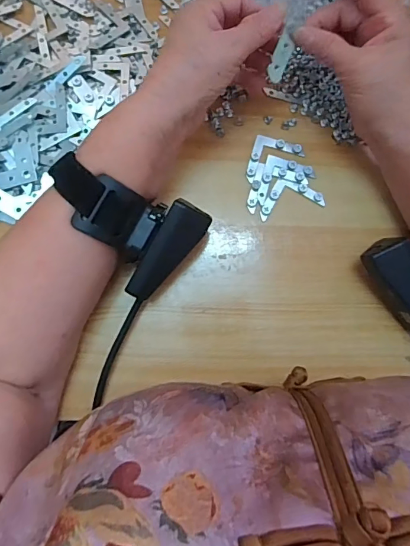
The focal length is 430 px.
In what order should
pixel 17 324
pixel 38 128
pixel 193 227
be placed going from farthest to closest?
1. pixel 38 128
2. pixel 193 227
3. pixel 17 324

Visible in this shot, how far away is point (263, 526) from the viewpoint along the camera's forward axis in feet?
0.592

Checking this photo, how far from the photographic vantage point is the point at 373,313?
0.330 metres

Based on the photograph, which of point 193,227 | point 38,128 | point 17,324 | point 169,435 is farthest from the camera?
point 38,128

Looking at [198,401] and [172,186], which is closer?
[198,401]

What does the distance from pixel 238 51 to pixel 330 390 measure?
0.205 metres

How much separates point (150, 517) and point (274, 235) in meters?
0.210

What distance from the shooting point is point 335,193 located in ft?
1.108

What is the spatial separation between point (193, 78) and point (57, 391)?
0.721ft

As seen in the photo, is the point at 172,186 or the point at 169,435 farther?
the point at 172,186

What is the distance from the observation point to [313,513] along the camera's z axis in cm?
18.1

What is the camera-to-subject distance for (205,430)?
0.204 meters

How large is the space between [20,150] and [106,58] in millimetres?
104

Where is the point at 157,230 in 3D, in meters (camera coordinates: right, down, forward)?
(-0.031, -0.032, 0.286)

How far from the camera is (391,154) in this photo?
0.938 ft

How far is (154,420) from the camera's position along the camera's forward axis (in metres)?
0.206

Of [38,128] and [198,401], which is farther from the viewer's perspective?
[38,128]

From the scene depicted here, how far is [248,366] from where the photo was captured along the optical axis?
32.6cm

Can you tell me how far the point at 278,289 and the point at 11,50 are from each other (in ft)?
0.972

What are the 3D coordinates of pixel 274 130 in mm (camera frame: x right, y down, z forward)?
(59, -123, 343)

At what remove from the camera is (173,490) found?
0.599ft

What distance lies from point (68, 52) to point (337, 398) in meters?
0.327

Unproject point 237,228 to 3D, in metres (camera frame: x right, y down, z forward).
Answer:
(0.026, -0.039, 0.334)
